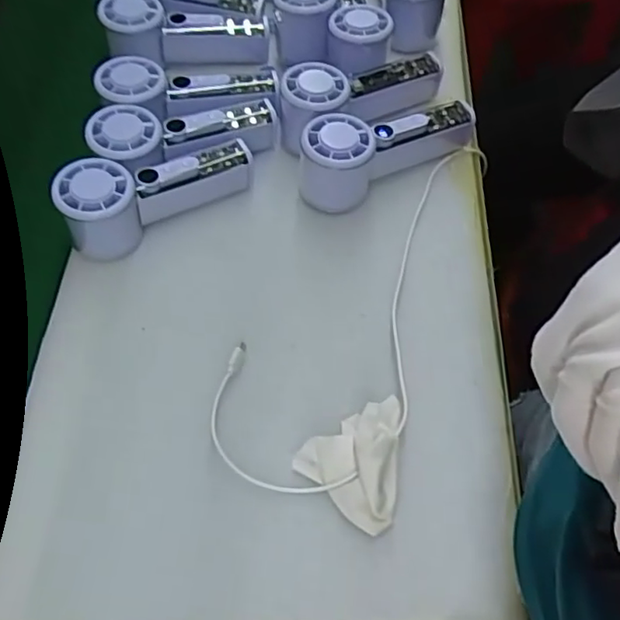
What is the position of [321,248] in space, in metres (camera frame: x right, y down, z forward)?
(0.009, -0.050, 0.491)

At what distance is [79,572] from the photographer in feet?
1.208

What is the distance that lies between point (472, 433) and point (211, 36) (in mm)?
426

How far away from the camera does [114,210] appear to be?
44.3 centimetres

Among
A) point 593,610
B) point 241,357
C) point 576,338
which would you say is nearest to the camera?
point 576,338

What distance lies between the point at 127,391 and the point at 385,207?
0.823 ft

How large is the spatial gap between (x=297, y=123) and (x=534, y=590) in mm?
380

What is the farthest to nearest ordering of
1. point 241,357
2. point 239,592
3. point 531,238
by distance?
point 531,238 > point 241,357 > point 239,592

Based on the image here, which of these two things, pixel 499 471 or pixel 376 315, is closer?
pixel 499 471

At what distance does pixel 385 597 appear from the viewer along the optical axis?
363 millimetres

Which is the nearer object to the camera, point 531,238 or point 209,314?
point 209,314

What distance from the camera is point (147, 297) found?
1.516 feet

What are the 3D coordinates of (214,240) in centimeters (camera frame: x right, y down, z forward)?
(-7.7, -5.6, 49.3)

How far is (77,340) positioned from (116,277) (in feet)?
0.184

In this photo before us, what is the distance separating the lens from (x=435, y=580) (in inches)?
14.46

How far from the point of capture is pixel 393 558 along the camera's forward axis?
0.373 metres

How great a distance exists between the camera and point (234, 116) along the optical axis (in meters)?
0.517

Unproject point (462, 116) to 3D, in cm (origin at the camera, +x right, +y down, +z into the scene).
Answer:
(12.9, -16.3, 51.5)

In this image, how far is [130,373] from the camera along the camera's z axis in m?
0.443

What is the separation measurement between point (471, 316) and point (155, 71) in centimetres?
32.9

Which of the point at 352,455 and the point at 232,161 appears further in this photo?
the point at 232,161

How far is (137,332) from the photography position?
0.453 meters

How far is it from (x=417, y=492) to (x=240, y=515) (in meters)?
0.114
